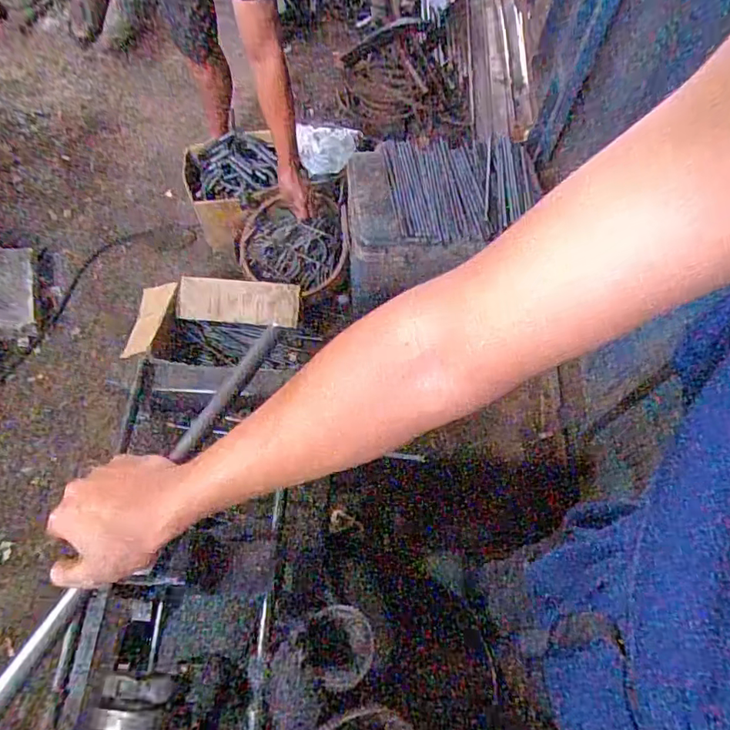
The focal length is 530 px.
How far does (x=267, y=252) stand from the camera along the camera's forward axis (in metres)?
1.50

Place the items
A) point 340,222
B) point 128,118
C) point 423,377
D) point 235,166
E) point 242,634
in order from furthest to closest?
point 128,118, point 235,166, point 340,222, point 242,634, point 423,377

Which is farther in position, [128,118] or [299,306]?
[128,118]

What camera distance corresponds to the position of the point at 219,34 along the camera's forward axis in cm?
146.3

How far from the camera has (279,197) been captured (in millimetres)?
1486

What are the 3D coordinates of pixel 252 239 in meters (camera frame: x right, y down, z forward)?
(-0.323, -0.363, 1.520)

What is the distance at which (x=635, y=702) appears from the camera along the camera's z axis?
50.4cm

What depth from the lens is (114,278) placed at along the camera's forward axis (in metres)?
1.64

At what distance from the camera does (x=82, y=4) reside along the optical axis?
6.765ft

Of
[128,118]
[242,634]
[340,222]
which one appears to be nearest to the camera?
[242,634]

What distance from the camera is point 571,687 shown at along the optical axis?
1.755 ft

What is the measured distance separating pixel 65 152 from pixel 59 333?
27.78 inches

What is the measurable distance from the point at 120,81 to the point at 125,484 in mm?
2028

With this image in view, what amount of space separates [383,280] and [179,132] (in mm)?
1182

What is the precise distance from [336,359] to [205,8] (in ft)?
4.65

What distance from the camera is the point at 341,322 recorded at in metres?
1.52

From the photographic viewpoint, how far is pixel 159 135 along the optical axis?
2.02m

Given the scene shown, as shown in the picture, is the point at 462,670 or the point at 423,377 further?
the point at 462,670

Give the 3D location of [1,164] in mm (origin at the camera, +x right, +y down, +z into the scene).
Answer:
(-1162, -643, 1674)

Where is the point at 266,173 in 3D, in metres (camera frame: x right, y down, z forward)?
(-0.297, -0.580, 1.596)

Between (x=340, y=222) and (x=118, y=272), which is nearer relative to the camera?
(x=340, y=222)

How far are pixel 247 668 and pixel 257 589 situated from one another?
77 mm

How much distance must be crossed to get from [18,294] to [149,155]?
32.87 inches
